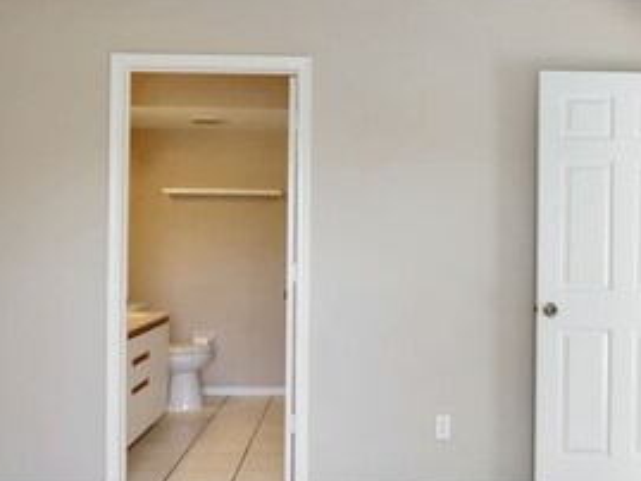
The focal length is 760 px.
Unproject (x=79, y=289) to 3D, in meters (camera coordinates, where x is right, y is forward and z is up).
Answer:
(-1.15, 3.77, -0.24)

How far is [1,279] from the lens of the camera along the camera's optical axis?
379cm

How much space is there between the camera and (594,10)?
3.73m

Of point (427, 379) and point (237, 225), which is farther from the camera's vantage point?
point (237, 225)

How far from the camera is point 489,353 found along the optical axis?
370cm

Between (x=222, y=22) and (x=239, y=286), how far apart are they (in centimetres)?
310

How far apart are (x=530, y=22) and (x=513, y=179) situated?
0.78 metres

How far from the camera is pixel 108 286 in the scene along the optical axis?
3770 mm

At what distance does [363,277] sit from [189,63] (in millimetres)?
1331

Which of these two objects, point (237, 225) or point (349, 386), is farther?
point (237, 225)

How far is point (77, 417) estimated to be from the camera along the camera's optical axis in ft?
12.4

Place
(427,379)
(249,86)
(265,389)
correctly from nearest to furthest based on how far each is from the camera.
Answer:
(427,379) < (249,86) < (265,389)

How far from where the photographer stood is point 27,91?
3808mm

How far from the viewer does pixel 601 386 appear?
11.6 ft

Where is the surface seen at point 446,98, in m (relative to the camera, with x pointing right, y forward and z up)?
(0.63, 3.72, 0.69)

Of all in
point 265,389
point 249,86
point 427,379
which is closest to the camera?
point 427,379

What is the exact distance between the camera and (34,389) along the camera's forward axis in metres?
3.78

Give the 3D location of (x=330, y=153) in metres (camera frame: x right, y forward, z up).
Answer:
(0.06, 3.72, 0.42)

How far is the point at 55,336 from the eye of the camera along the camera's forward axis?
3.78 metres

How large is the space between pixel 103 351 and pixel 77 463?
0.56 m

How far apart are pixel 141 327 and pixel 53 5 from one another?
1904 mm

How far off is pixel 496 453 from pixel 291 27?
91.2 inches

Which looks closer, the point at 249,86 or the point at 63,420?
the point at 63,420
